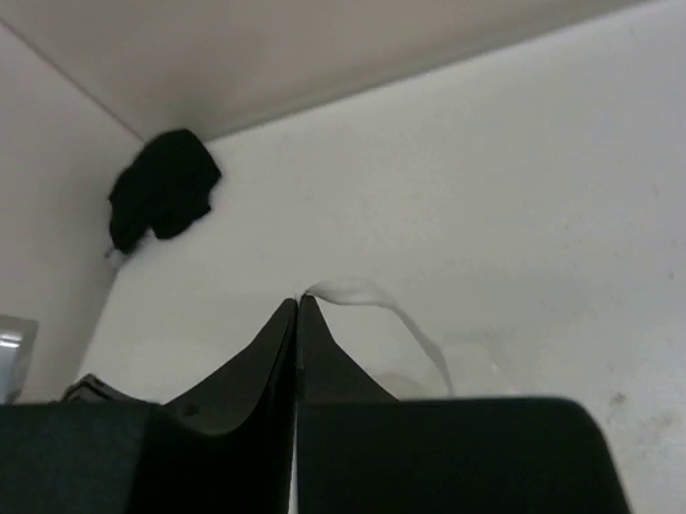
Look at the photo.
- Where along the depth axis is the spot at pixel [208, 208], counting from the camera in cm?
= 79.5
- Estimate the distance from the camera to the spot at pixel [183, 1]. Give it in cm.
= 67.8
- Please report the distance between the lens and the spot at pixel [633, 208]. Give it in cm.
= 46.2
- Say whether the spot at pixel [124, 73] is located less than 60 centimeters from the camera that shot this. Answer yes or no.
= no
- Is the spot at pixel [350, 325] at less than 24 centimeters from the camera? Answer yes or no.
= no
- Tell me whether the spot at pixel [227, 353] is closer to the camera than the spot at pixel [432, 364]. Answer yes or no.
= no
- How far are the spot at pixel [183, 1] and the spot at pixel [208, 208] from each other in cm?
= 29.1
